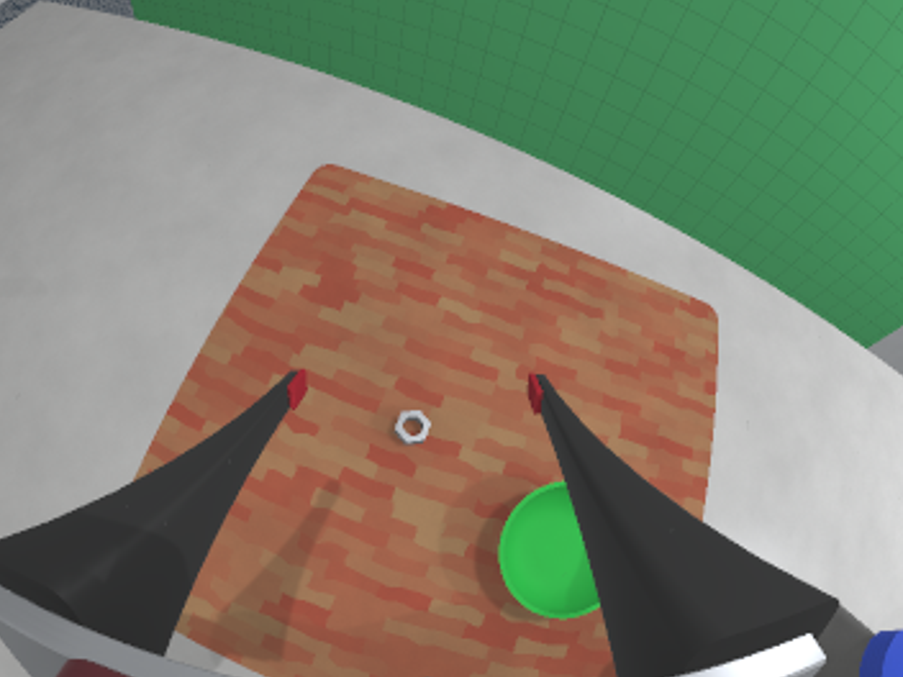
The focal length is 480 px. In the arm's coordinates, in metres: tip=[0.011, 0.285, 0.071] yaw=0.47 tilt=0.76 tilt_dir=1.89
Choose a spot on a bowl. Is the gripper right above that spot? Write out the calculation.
Bowl: pixel (547, 555)
Spot straight below the gripper: (394, 457)
Offset right in the picture ≈ 0.095 m
Offset up in the picture ≈ -0.062 m
Picture right, in the arm's axes = (cos(yaw), sin(yaw)) = (cos(0.47), sin(0.47)) = (0.892, 0.453)
Picture up, in the arm's axes = (-sin(yaw), cos(yaw)) = (-0.453, 0.892)
Move = offset right × picture right + offset up × picture up = 0.095 × (0.892, 0.453) + (-0.062) × (-0.453, 0.892) = (0.113, -0.012) m
Target = tip + move = (0.011, 0.285) + (0.113, -0.012) = (0.124, 0.273) m
Distance to move = √(0.113² + (-0.012)²) = 0.114 m
Lined up (within 0.02 m)? 0.114 ≥ 0.02, so no
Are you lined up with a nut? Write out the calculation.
Nut: pixel (411, 416)
Spot straight below the gripper: (394, 457)
Offset right in the picture ≈ 0.010 m
Offset up in the picture ≈ 0.025 m
Picture right, in the arm's axes = (cos(yaw), sin(yaw)) = (cos(0.47), sin(0.47)) = (0.892, 0.453)
Picture up, in the arm's axes = (-sin(yaw), cos(yaw)) = (-0.453, 0.892)
Move = offset right × picture right + offset up × picture up = 0.010 × (0.892, 0.453) + 0.025 × (-0.453, 0.892) = (-0.002, 0.027) m
Target = tip + move = (0.011, 0.285) + (-0.002, 0.027) = (0.009, 0.312) m
Distance to move = √((-0.002)² + 0.027²) = 0.027 m
Lined up (within 0.02 m)? 0.027 ≥ 0.02, so no
